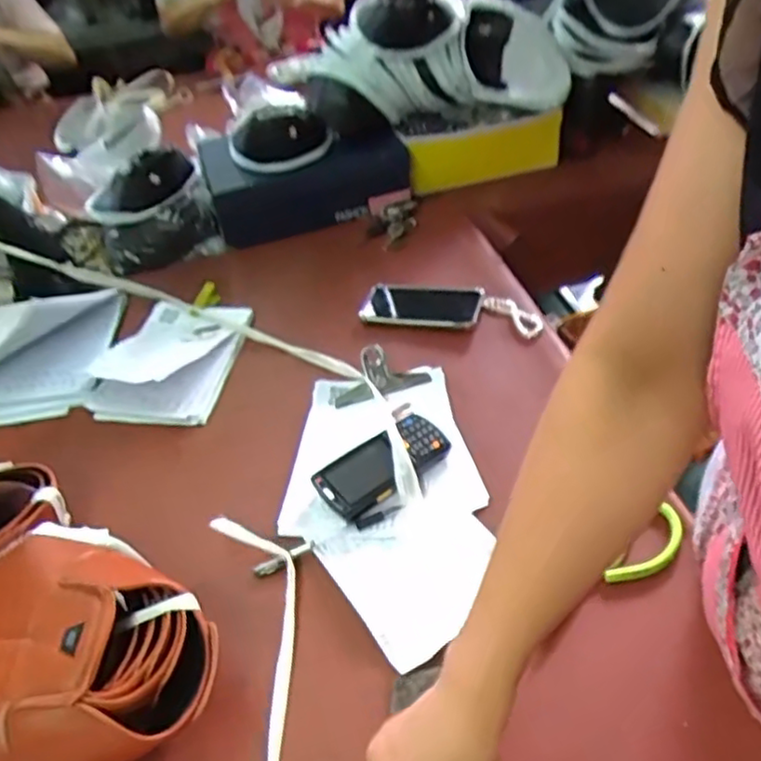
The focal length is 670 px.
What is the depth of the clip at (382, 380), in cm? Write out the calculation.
Endpoints: (334, 406), (431, 375)
Real size ≈ 12.3 cm
Size in pixels = sqrt((431 - 334)^2 + (406 - 375)^2) = 102 px
Distance = focal length * real size / size in pixels = 670 * 12.3 / 102 = 80.8 cm
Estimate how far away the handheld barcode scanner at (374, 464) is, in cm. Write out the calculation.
Endpoints: (328, 505), (435, 425)
Real size ≈ 14.3 cm
Size in pixels = sqrt((435 - 328)^2 + (505 - 425)^2) = 134 px
Distance = focal length * real size / size in pixels = 670 * 14.3 / 134 = 71.5 cm
